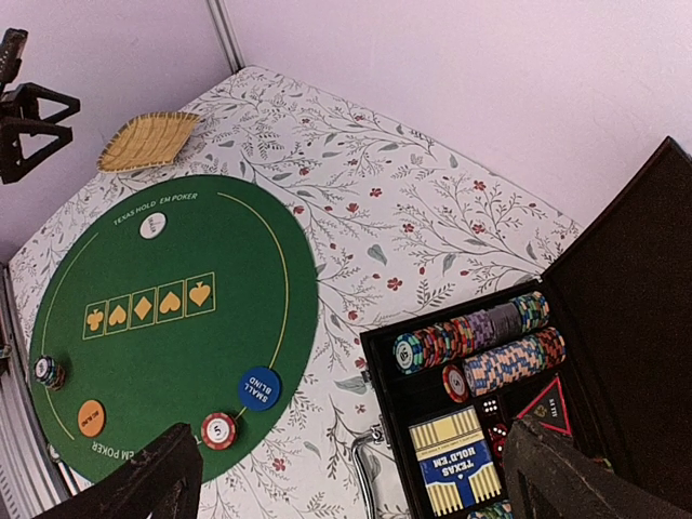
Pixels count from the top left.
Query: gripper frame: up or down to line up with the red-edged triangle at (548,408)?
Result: Down
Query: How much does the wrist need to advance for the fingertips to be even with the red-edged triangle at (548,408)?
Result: 14.7 centimeters
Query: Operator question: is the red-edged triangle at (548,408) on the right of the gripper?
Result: Yes
